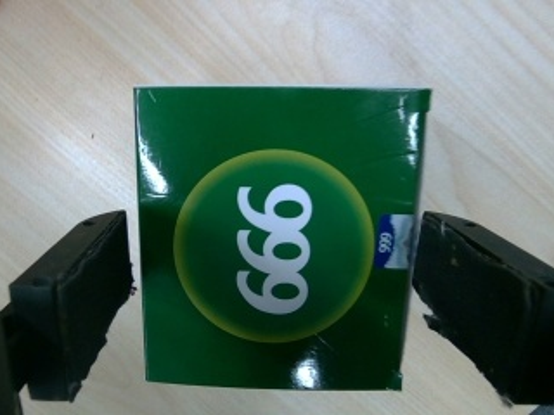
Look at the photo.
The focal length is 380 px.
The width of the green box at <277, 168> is 0.063m.
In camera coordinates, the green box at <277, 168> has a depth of 0.097m.
